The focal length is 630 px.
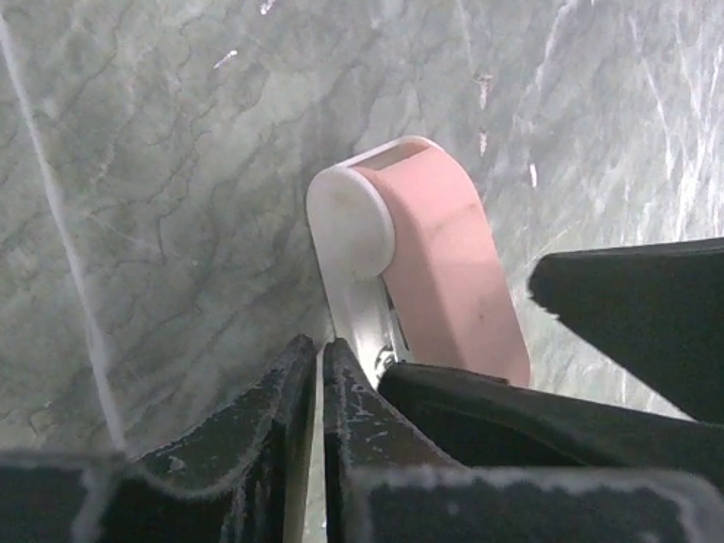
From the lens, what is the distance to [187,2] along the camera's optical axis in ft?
0.395

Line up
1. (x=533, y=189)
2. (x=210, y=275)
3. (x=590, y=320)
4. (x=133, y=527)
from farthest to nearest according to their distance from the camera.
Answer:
(x=533, y=189) > (x=590, y=320) > (x=210, y=275) > (x=133, y=527)

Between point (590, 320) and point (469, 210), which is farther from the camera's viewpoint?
point (590, 320)

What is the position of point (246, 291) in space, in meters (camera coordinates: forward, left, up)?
(0.140, 0.026, -0.005)

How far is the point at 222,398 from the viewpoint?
0.456ft

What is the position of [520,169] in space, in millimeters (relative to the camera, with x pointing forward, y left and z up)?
(210, -53, 34)

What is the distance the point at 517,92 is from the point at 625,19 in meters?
0.082

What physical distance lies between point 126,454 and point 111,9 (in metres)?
0.085

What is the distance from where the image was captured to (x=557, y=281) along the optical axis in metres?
0.161

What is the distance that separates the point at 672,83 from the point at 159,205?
0.257 meters

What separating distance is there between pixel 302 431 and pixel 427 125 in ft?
0.305

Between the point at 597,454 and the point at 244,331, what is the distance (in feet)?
0.265

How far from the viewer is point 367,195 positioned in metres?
0.129

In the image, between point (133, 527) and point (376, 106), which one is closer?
point (133, 527)

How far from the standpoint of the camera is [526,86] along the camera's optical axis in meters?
0.206

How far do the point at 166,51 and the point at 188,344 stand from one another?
0.193 feet

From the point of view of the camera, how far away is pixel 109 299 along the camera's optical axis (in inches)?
4.63

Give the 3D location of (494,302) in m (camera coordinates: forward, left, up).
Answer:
(0.141, -0.029, -0.007)

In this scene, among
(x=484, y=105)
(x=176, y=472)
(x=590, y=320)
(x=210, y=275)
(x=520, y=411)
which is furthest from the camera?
(x=484, y=105)

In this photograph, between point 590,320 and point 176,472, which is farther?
point 590,320

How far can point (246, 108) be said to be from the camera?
13.3 centimetres

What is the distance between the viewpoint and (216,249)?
13.3 centimetres

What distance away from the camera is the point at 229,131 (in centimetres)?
13.1
